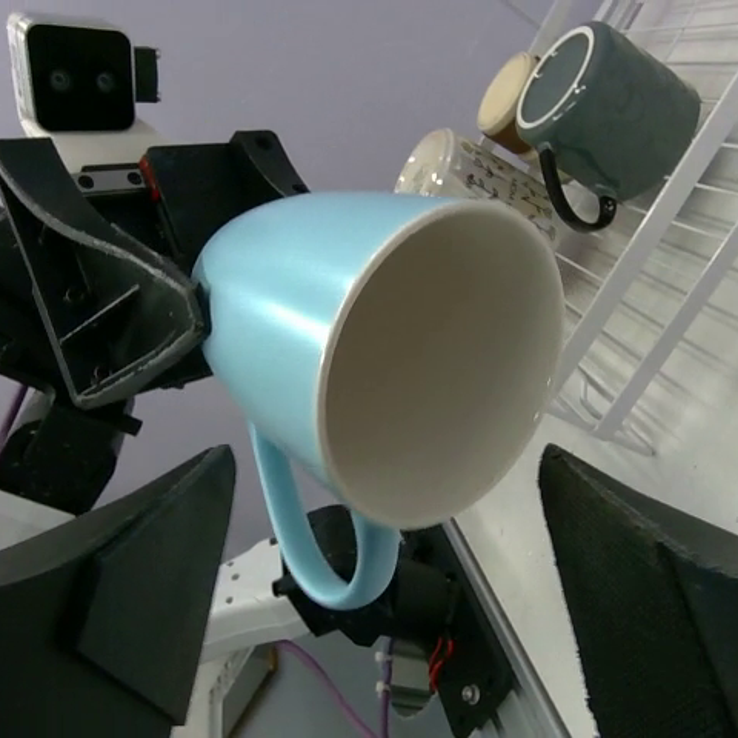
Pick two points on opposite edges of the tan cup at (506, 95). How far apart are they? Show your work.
Real size ≈ 6.7 cm
Opposite edges: (502, 145), (509, 59)
Size in pixels = √((509 − 502)² + (145 − 59)²) = 86 px
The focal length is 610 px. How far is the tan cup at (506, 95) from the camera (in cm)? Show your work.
Distance from the camera = focal length × real size ÷ size in pixels = 610 × 6.7 ÷ 86 = 47.5 cm
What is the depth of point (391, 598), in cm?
44.9
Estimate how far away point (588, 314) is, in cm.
33.0
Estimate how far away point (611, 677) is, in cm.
10.5
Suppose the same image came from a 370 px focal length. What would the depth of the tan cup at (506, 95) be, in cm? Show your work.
Distance from the camera = focal length × real size ÷ size in pixels = 370 × 6.7 ÷ 86 = 28.8 cm
